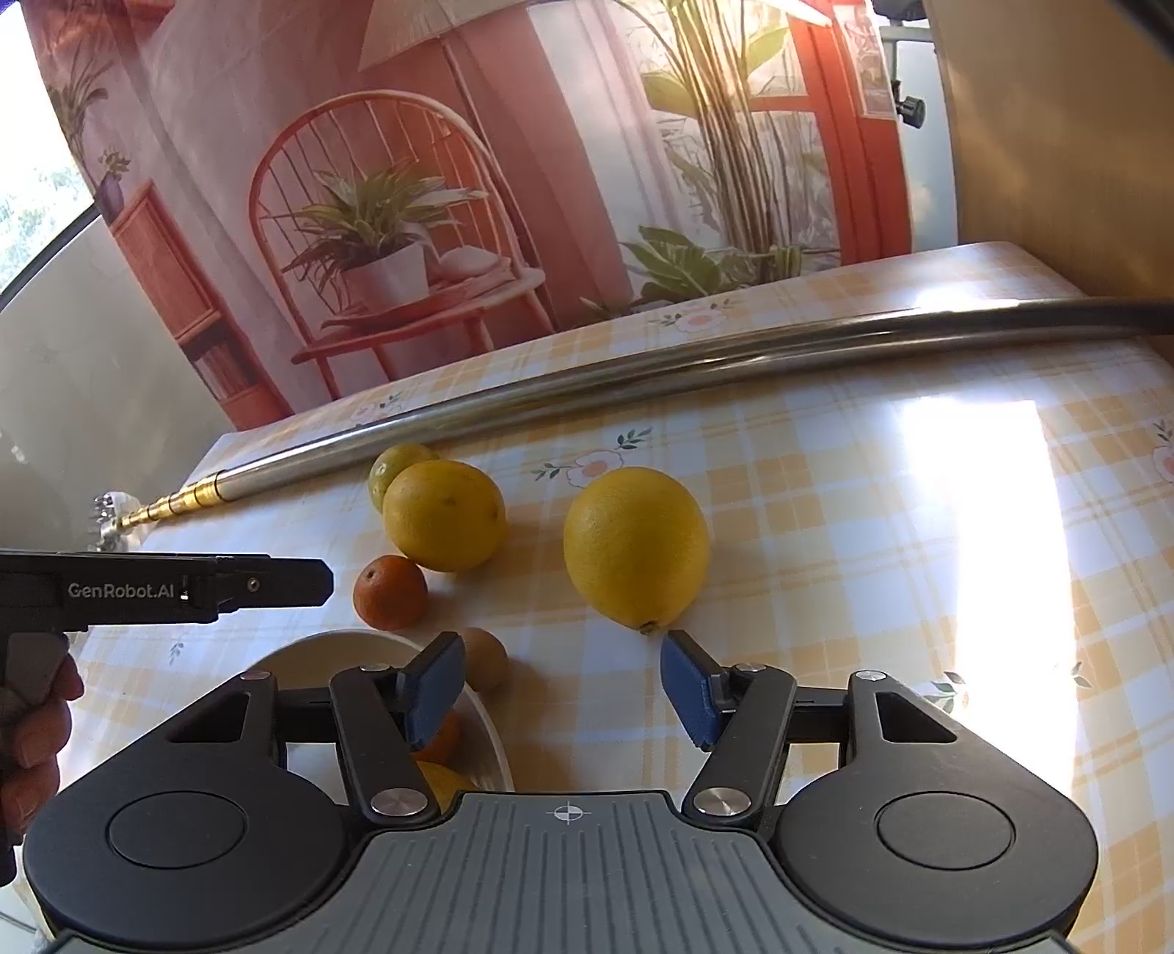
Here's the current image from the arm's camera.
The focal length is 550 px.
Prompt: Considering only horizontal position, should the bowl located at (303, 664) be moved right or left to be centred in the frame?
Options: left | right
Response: right

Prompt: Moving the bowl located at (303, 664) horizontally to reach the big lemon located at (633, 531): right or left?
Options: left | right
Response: right

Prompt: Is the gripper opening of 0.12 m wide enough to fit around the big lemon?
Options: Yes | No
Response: Yes

